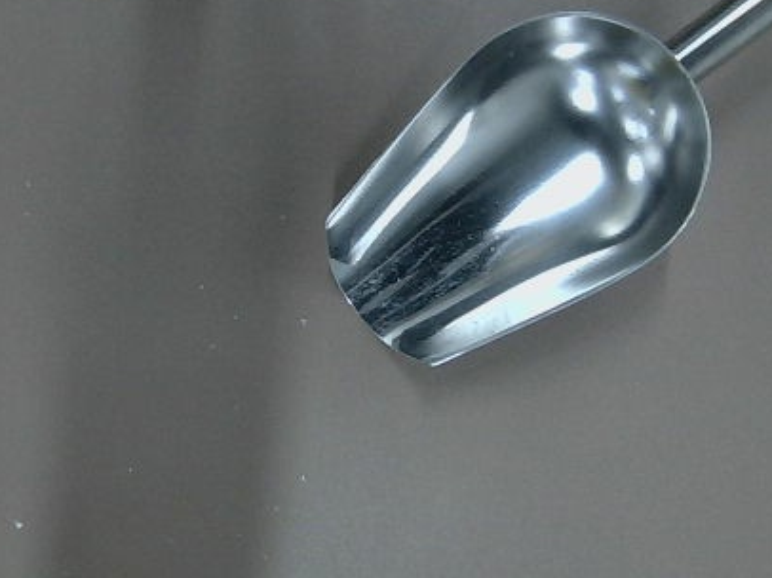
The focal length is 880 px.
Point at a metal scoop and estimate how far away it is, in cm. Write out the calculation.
Position in the image: (529, 181)
Opposite edges: (550, 15), (708, 172)
Size in pixels = sqrt((708 - 550)^2 + (172 - 15)^2) = 223 px
Physical size ≈ 7.9 cm
Distance from the camera = focal length * physical size / size in pixels = 880 * 7.9 / 223 = 31.2 cm
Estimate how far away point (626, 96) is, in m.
0.321
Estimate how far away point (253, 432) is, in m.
0.357
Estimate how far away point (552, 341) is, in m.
0.352
